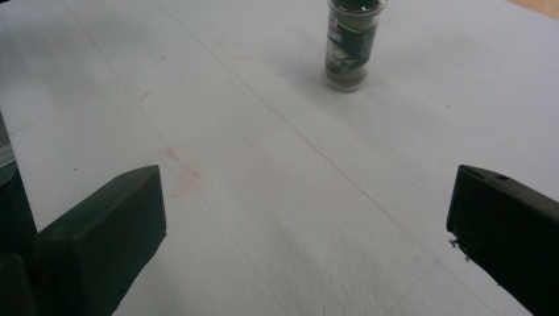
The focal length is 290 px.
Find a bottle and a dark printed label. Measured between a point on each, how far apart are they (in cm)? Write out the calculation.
Bottle: pixel (353, 13), depth: about 20.0 cm
Dark printed label: pixel (350, 42), depth: about 21.8 cm
Gap in the image plane: about 1.3 cm
Depth gap = 21.8 - 20.0 = 1.8 cm
Straight-line distance = sqrt(gap in the image plane^2 + depth gap^2) = sqrt(1.3^2 + 1.8^2) = 2.2 cm
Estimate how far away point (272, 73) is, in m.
0.28
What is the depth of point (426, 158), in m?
0.22
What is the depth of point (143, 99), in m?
0.27
